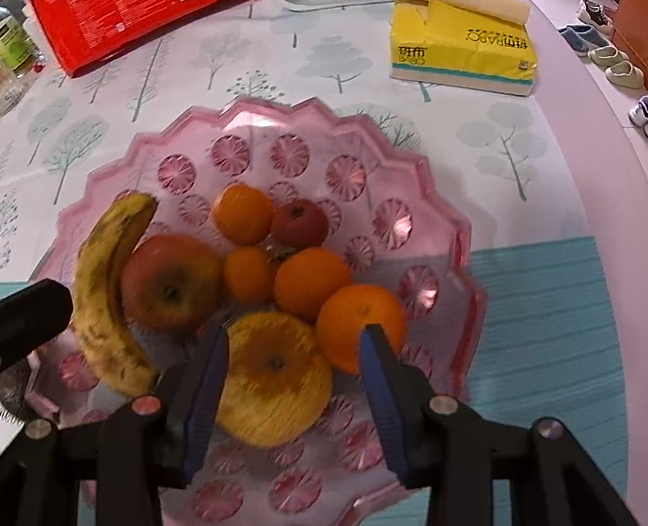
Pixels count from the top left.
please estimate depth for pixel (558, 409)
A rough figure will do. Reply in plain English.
0.20 m from the camera.
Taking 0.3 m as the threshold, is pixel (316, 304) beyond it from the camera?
No.
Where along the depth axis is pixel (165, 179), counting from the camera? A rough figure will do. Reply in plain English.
About 0.25 m.
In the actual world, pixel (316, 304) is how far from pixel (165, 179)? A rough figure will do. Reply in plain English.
About 0.15 m apart.
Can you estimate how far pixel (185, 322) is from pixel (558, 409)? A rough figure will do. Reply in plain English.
The distance is about 0.24 m.
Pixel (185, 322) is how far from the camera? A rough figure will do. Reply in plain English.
Maybe 0.21 m.
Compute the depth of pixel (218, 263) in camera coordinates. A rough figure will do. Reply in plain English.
Pixel (218, 263) sits about 0.22 m away.
